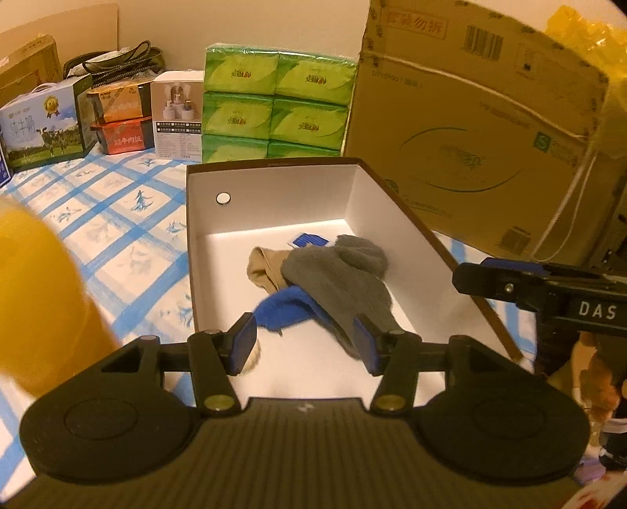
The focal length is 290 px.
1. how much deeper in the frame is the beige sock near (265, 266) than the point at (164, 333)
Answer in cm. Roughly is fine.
7
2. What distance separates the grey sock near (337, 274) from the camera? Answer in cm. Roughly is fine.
30
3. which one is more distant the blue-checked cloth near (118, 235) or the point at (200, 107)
point at (200, 107)
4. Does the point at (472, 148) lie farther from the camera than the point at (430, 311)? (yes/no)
Yes
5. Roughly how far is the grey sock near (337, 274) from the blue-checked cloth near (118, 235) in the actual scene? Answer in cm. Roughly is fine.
34
